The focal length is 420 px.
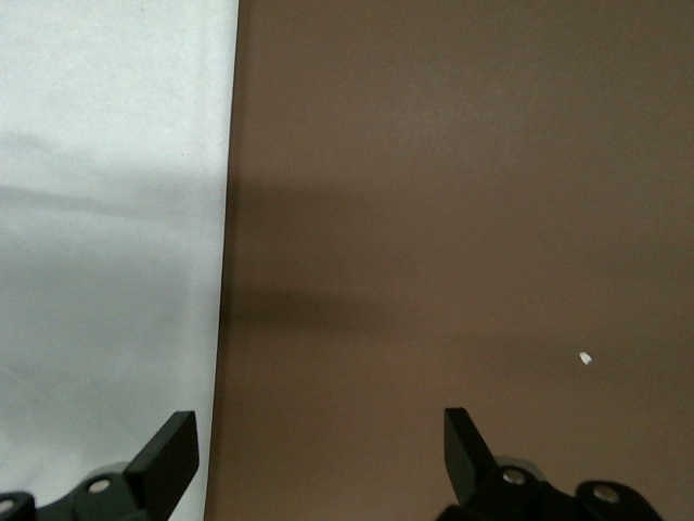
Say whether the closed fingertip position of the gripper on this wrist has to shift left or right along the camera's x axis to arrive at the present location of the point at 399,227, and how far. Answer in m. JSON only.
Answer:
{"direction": "right", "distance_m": 0.047}

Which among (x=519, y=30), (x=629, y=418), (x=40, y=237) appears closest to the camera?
(x=519, y=30)

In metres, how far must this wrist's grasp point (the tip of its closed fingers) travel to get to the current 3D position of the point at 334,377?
0.177

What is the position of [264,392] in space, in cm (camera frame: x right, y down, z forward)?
(-7.0, 10.6, 34.3)

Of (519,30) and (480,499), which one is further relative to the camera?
(519,30)

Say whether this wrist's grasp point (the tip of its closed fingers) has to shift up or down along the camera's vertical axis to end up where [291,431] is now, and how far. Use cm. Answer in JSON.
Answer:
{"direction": "down", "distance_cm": 8.2}

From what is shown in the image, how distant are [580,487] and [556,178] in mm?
245

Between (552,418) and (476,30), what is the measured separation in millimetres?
301

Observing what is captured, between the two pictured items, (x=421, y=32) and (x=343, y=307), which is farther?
(x=343, y=307)

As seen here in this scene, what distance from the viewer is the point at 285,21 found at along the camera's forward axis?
0.274m

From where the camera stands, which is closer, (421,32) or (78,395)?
(421,32)

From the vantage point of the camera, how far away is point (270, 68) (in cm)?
28.2

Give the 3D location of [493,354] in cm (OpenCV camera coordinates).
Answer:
(11.4, 7.3, 33.0)

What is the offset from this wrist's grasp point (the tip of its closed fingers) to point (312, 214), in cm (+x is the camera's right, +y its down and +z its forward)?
(-1.6, -9.5, 14.2)

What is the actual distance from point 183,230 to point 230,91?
105 mm

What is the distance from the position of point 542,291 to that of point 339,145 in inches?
7.33

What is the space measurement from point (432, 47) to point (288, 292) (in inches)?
7.83

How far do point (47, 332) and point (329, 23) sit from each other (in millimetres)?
318

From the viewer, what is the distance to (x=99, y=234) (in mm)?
312

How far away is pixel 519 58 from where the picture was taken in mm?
277

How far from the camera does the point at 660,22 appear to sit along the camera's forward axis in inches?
10.66

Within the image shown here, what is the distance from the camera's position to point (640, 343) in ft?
1.069

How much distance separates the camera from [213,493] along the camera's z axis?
1.209 feet

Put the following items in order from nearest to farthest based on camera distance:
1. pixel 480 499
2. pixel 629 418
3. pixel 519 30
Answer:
1. pixel 480 499
2. pixel 519 30
3. pixel 629 418

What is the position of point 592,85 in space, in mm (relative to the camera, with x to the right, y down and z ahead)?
(164, -120, 281)

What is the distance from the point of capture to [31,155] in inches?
11.75

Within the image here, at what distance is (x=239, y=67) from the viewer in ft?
0.926
